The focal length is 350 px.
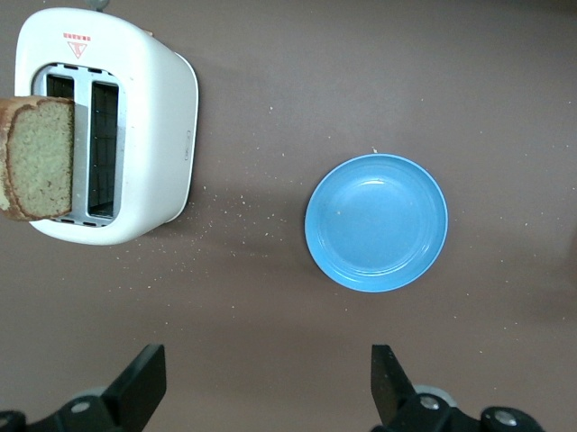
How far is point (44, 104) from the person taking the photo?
294mm

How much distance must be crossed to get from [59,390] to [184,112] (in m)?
0.506

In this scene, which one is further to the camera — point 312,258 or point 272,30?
point 312,258

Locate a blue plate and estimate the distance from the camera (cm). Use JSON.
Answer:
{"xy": [377, 223], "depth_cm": 50.4}

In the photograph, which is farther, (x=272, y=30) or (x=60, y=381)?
(x=60, y=381)

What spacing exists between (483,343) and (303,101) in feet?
1.536

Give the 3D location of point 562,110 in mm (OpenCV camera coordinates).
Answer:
(373, -152, 478)

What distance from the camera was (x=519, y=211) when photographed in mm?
508

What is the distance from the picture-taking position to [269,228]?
512 mm

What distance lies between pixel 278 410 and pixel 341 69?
54.0 centimetres

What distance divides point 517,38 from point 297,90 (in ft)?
0.979

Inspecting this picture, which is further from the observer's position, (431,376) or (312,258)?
(431,376)

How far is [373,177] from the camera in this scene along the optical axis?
1.602 ft

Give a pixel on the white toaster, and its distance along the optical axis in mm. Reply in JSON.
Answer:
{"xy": [153, 107], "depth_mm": 332}

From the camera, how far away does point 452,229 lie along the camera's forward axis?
20.22 inches

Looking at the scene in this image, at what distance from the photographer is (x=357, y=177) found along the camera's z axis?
1.598ft

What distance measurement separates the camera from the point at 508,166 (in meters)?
0.494

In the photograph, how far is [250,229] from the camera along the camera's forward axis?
51.2cm

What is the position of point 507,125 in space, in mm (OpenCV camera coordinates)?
(300, -132, 482)
